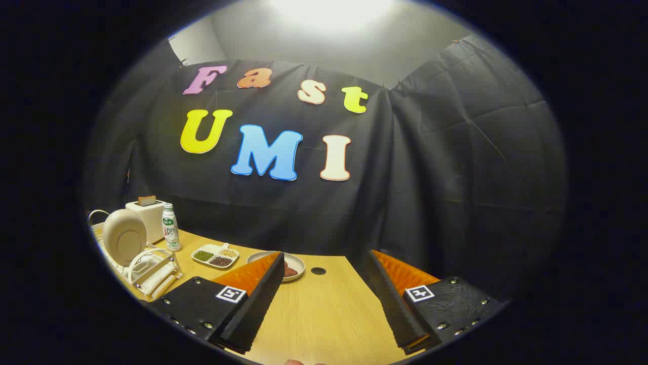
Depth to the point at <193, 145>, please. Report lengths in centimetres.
65.1 centimetres
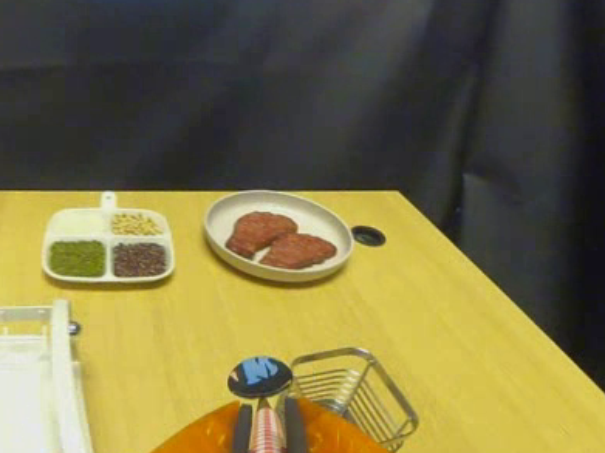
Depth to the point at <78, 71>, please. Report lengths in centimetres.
72.8 centimetres
